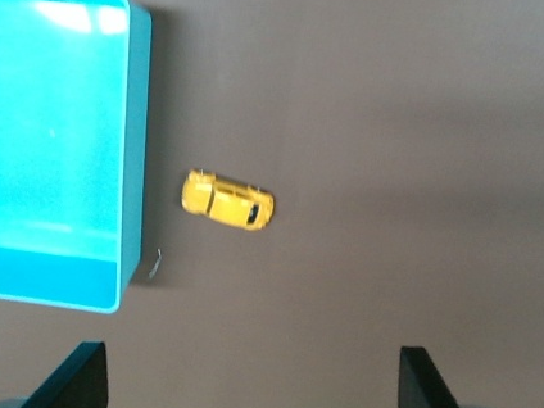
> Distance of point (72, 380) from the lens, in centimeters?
around 12.9 cm
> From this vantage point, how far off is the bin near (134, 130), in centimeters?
around 50.9 cm
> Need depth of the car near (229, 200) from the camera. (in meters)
around 0.555 m
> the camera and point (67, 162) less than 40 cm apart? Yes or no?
no
